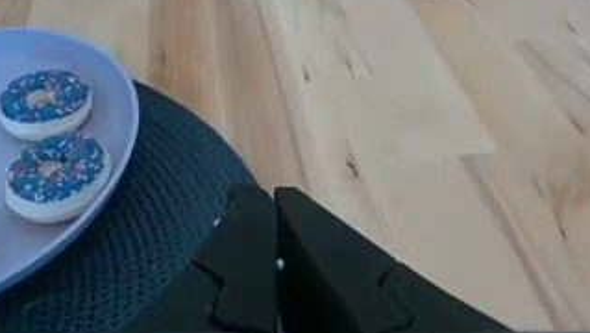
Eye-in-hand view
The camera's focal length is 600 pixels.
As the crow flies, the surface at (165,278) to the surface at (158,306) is one hundred ninety-three millimetres.
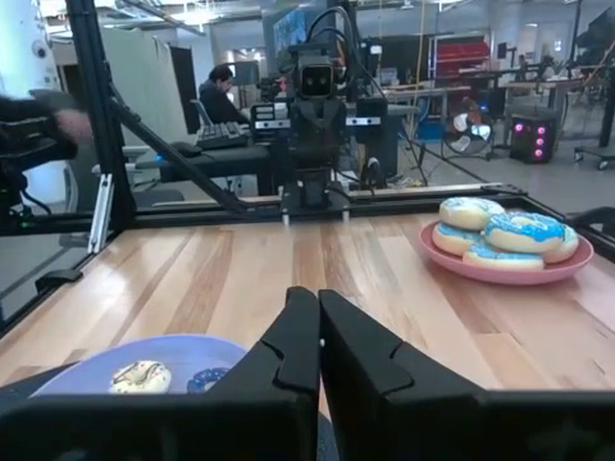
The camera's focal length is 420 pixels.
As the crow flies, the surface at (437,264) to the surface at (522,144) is three thousand seven hundred ninety-eight millimetres.
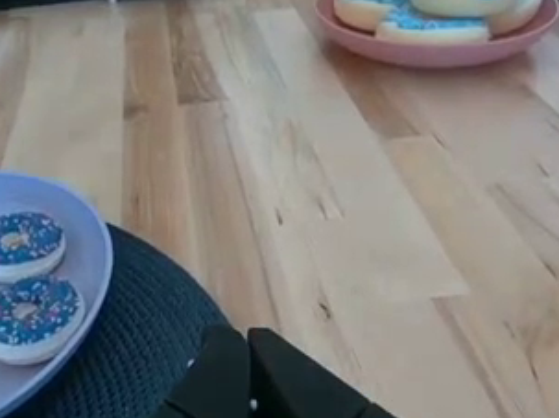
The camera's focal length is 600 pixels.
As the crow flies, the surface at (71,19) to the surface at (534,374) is five hundred fifty-eight millimetres.
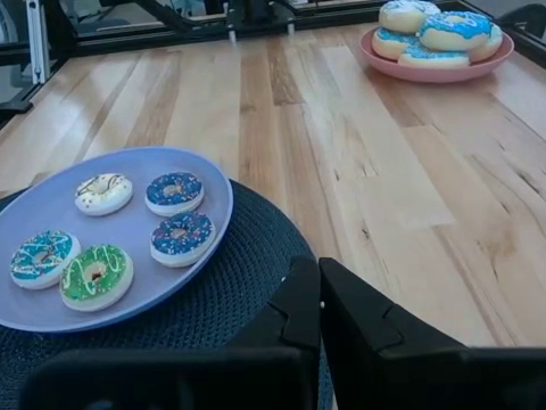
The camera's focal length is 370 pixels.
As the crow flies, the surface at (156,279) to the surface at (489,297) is two hundred twenty-five millimetres.
